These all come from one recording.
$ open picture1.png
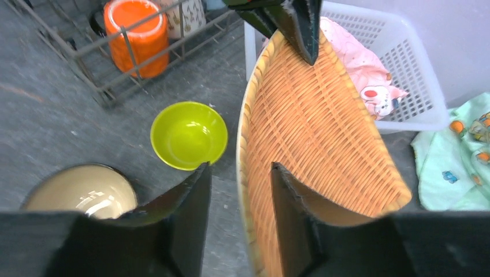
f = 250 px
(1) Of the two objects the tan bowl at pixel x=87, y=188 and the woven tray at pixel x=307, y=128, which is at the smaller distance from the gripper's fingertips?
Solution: the woven tray
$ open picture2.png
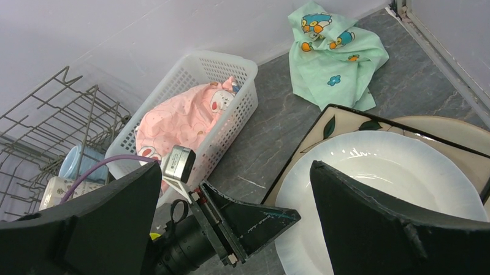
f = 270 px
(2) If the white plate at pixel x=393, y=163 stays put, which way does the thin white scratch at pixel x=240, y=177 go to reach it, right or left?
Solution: right
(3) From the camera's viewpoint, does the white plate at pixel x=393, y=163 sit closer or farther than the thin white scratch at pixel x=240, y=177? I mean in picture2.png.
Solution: closer
